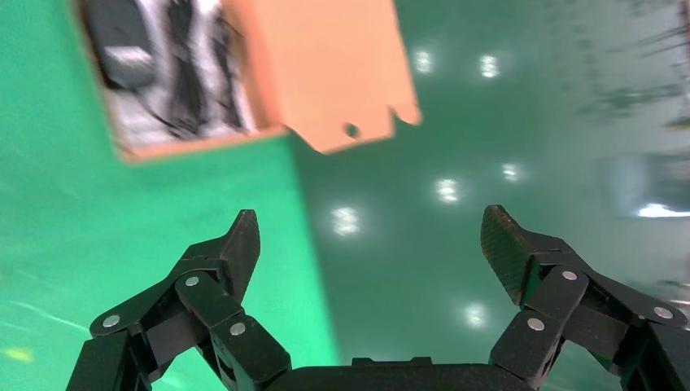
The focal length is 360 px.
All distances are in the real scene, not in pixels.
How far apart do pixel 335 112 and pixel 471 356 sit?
1.790 feet

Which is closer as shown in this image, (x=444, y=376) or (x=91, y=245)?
(x=444, y=376)

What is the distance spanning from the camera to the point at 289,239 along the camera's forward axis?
485 millimetres

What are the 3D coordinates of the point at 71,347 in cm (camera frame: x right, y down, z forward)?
(-26.2, 14.0, 33.3)

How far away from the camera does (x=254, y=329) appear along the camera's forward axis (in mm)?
82

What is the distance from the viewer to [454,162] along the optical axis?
0.686m

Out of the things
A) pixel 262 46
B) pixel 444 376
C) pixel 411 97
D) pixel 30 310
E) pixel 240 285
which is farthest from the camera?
pixel 411 97

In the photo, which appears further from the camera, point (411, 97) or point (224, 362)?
point (411, 97)

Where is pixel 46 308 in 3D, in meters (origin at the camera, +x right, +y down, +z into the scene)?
(-0.279, 0.101, 0.326)

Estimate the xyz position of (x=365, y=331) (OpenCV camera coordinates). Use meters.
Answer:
(0.028, 0.203, 0.547)

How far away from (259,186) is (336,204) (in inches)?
4.88

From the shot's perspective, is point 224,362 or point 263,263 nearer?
point 224,362

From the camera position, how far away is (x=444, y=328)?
26.02 inches

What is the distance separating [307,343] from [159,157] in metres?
0.303

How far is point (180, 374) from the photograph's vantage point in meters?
0.387

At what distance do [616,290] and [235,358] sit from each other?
9.9 centimetres

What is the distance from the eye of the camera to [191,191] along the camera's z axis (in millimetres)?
416

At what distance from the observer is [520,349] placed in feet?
0.243

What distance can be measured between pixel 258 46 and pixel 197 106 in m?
0.112

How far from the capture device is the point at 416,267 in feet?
2.066

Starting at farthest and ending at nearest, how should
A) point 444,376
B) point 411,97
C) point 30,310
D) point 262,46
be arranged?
point 411,97, point 262,46, point 30,310, point 444,376

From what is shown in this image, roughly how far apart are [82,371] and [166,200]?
359 mm

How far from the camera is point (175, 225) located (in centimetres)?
40.1
